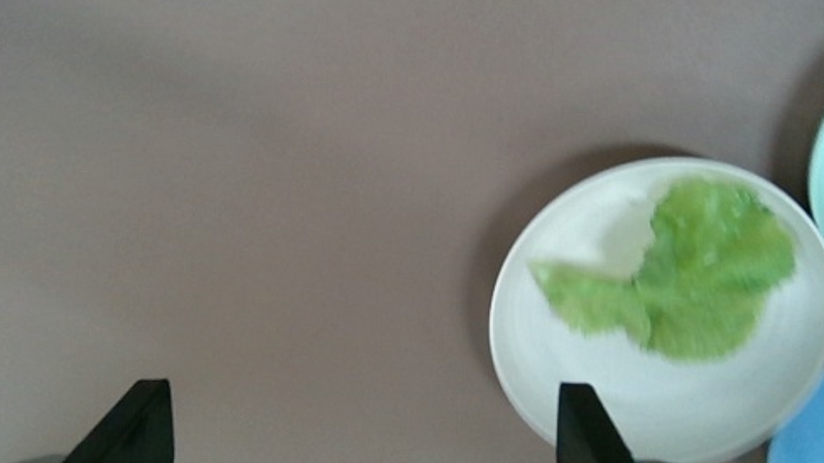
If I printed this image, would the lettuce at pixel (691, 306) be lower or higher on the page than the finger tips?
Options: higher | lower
higher
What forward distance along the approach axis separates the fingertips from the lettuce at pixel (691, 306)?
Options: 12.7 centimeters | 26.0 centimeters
26.0 centimeters
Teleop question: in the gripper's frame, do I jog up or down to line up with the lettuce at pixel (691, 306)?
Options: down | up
down
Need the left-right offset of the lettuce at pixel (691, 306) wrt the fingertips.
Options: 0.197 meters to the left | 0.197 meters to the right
0.197 meters to the right
